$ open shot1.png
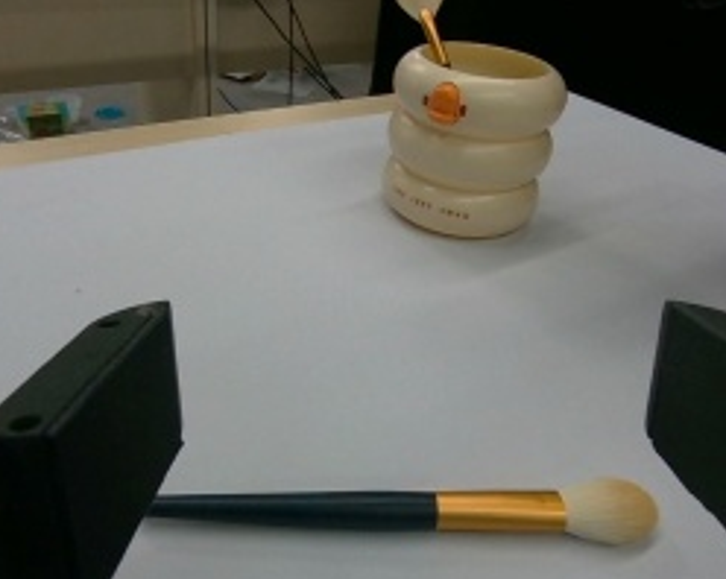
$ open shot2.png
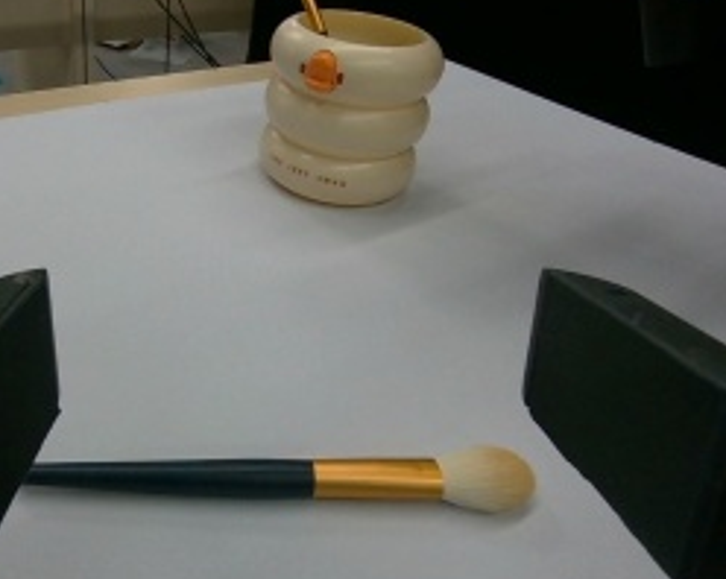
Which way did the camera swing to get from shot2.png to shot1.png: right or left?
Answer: left
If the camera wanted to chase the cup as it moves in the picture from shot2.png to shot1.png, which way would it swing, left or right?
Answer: right
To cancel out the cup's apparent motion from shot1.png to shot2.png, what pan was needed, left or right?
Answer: left
